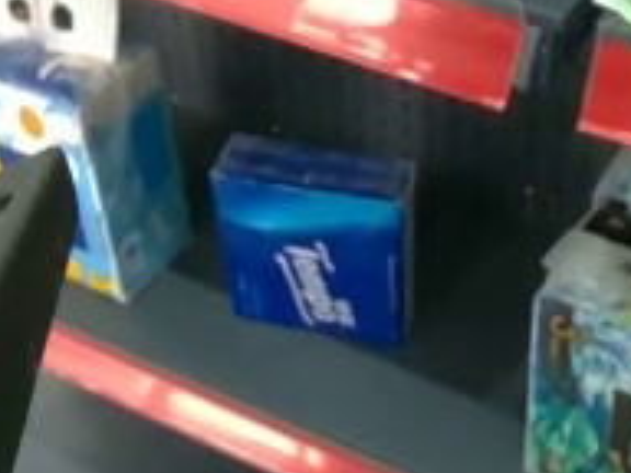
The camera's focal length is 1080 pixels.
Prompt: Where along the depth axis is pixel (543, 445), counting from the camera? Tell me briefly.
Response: That's 0.741 m.

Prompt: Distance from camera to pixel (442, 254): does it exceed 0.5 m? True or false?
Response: true

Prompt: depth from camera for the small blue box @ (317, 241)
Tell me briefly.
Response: I'd estimate 0.843 m.

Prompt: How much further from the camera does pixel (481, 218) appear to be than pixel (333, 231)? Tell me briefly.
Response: 0.157 m farther.

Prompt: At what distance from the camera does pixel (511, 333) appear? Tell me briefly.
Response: 0.886 m or so.

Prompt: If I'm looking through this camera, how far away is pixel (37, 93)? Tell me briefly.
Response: Maybe 0.866 m.

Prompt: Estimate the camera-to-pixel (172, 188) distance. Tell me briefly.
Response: 0.967 m.

